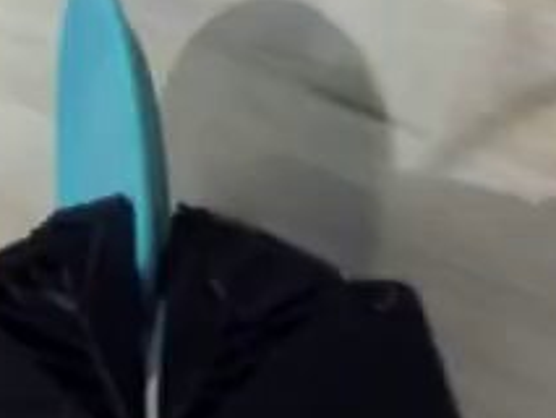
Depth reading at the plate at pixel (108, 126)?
0.203 m.
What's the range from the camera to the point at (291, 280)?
0.159 m.
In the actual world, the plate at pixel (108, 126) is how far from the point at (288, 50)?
0.126 m.
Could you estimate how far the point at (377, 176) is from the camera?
0.313 m.
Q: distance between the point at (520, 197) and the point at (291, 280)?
0.159 m.
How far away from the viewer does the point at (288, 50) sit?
0.318 m.
